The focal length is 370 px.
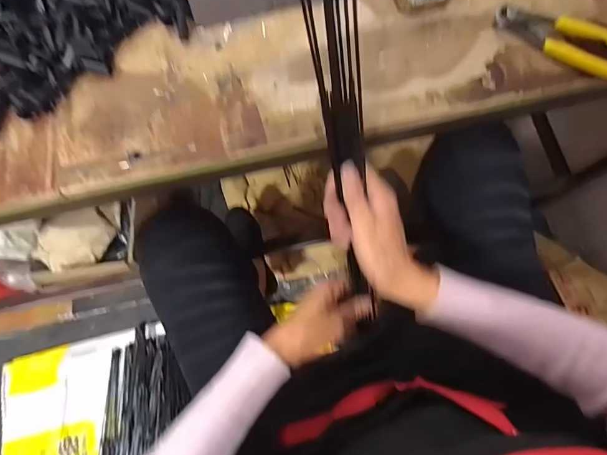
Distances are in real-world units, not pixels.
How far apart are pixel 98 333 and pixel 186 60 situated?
0.927 meters

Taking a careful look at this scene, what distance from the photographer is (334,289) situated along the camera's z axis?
41.9 centimetres

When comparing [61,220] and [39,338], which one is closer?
[61,220]

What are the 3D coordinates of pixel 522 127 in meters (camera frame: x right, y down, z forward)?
(0.555, -0.253, 0.900)

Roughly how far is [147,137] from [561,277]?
77.2 cm

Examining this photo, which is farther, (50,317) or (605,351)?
(50,317)

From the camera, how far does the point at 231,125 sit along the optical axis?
380mm

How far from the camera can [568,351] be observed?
1.051 ft

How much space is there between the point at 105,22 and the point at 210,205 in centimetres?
73.9

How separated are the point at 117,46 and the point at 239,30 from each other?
131 mm

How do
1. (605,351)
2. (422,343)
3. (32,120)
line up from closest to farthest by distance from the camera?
(605,351) < (32,120) < (422,343)

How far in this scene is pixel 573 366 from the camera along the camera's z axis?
321mm

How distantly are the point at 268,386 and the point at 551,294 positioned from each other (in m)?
0.317

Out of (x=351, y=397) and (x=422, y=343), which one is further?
(x=422, y=343)

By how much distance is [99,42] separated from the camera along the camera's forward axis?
40.5 centimetres

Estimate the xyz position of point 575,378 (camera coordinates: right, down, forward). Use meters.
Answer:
(0.240, 0.132, 0.323)

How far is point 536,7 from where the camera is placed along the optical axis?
14.79 inches

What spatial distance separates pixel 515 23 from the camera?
371 millimetres

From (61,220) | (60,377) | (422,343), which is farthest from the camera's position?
(60,377)

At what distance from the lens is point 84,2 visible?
1.300ft

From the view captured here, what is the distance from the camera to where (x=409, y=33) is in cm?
38.9

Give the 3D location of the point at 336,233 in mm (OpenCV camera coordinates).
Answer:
(34, 5, 372)

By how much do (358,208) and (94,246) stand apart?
2.462 feet
